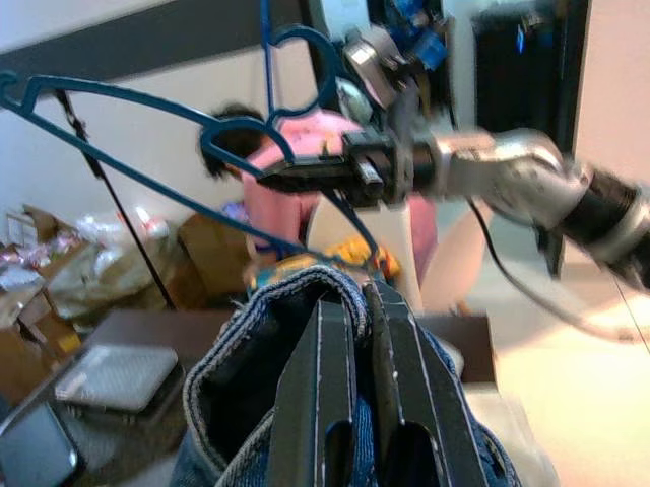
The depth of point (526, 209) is thirty-three centimetres.
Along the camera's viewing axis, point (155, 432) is fifty-five centimetres out.
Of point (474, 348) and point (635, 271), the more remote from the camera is point (474, 348).
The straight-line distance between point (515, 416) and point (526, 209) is twenty-two centimetres.
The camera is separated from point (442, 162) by thirty-three centimetres.
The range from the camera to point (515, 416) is forty-one centimetres.
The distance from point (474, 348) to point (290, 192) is thirty-five centimetres.
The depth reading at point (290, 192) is thirty-four centimetres.
